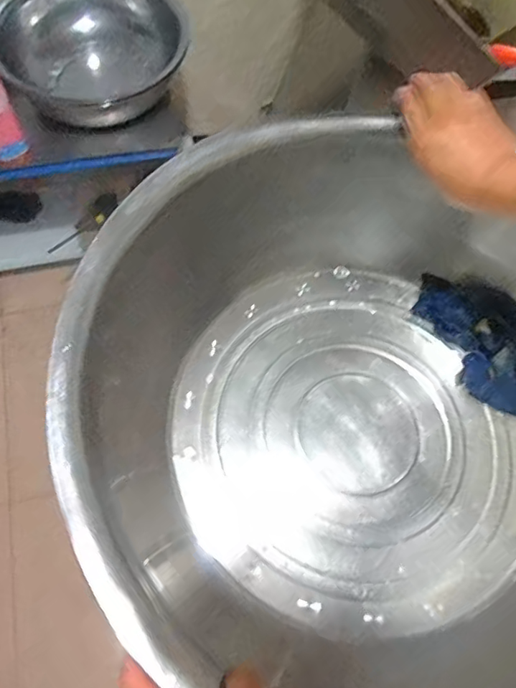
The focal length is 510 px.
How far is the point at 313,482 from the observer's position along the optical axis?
1.933 feet

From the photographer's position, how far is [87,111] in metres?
1.27

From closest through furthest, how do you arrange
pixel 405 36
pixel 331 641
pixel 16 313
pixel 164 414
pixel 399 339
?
1. pixel 331 641
2. pixel 164 414
3. pixel 399 339
4. pixel 405 36
5. pixel 16 313

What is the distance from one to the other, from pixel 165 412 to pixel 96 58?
1.10m

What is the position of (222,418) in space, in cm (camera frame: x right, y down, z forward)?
(-4.3, 8.9, 60.1)

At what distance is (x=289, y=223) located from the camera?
686 millimetres

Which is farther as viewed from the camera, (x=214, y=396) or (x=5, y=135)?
(x=5, y=135)

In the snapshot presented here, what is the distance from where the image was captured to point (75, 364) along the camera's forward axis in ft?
1.41

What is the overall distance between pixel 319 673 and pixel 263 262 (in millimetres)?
472

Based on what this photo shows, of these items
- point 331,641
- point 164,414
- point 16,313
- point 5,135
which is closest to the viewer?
point 331,641

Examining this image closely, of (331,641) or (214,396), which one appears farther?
(214,396)

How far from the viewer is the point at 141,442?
56.0 centimetres

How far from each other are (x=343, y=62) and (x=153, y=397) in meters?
1.42

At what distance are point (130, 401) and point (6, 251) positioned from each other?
1.25m

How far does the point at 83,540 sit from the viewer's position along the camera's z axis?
1.203 feet

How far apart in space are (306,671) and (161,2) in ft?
4.52

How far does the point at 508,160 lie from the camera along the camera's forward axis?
0.48 m

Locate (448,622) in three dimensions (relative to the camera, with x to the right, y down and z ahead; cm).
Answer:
(19.9, 29.2, 53.2)

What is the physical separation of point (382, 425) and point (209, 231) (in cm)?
31.9

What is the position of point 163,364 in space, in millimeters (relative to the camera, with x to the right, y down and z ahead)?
(-113, 26, 609)

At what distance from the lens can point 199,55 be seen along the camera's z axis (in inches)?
64.11

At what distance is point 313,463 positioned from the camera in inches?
23.51

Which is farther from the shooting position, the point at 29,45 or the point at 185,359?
the point at 29,45
